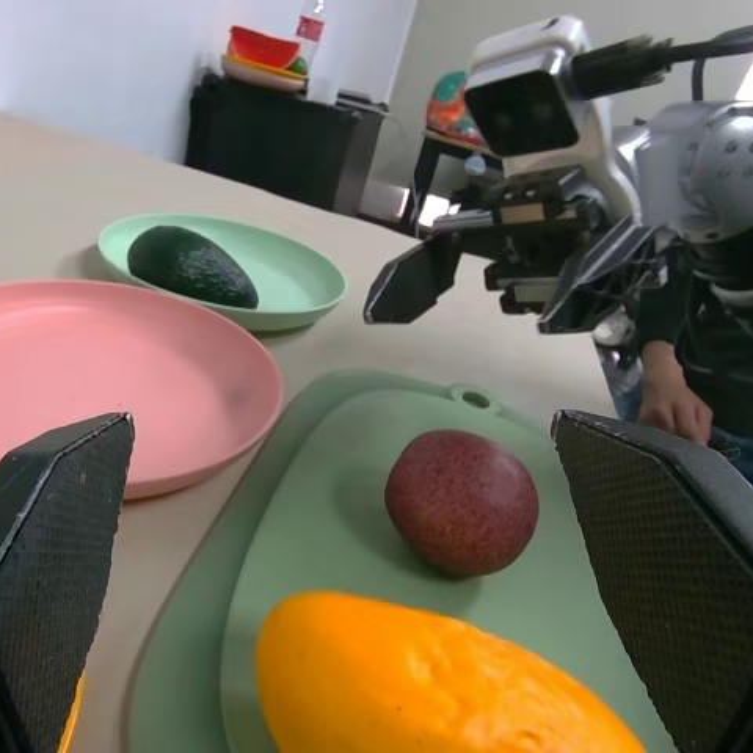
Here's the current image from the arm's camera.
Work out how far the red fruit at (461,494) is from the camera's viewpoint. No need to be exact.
24 cm
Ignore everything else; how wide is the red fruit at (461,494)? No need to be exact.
6 cm
